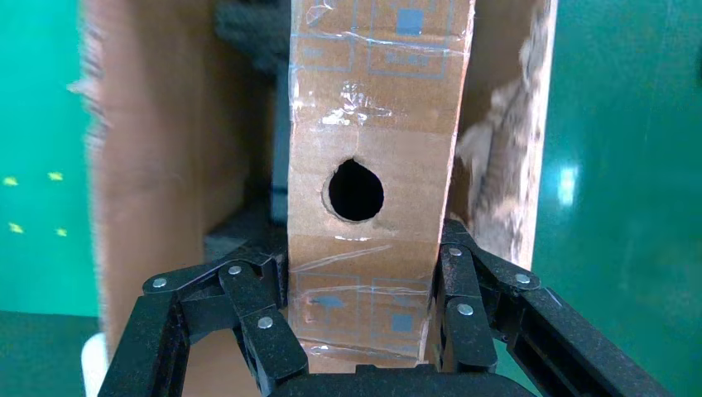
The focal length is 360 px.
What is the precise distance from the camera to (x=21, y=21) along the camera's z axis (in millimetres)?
411

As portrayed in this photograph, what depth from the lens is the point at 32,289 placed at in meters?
0.492

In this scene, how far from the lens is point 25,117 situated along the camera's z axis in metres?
0.437

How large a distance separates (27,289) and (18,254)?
0.052m

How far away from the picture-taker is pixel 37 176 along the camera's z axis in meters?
0.455

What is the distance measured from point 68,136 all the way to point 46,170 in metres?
0.057

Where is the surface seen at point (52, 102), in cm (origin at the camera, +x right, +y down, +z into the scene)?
(-36.3, -12.1, 43.2)

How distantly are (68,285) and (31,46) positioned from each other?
1.000ft

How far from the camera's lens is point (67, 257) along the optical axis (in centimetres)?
48.0

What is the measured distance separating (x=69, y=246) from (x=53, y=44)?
25.1cm

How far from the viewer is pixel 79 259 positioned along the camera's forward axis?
0.480 meters

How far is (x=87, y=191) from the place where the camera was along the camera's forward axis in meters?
0.460

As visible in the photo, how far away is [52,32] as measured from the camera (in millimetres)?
412

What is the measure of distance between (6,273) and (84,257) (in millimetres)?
114

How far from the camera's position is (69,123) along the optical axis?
0.437 m

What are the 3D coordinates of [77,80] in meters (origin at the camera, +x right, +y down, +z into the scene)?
(-0.327, -0.145, 0.424)

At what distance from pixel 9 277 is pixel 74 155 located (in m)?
0.205

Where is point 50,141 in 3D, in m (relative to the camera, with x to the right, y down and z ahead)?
(-0.375, -0.075, 0.444)
